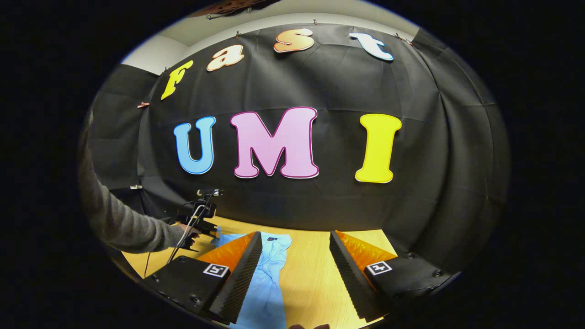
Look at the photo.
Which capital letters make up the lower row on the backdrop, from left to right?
U, M, I

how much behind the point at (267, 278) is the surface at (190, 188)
~35.4 cm

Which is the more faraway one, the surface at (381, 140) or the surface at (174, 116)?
The surface at (174, 116)

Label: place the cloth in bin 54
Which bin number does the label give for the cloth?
Bin 54

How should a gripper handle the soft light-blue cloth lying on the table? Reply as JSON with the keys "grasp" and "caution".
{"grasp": "pinch an edge or a raised fold gently", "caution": "lift slowly so it does not snag or bunch up"}

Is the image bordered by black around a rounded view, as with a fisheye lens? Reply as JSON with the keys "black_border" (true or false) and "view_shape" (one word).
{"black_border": true, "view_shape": "rounded"}

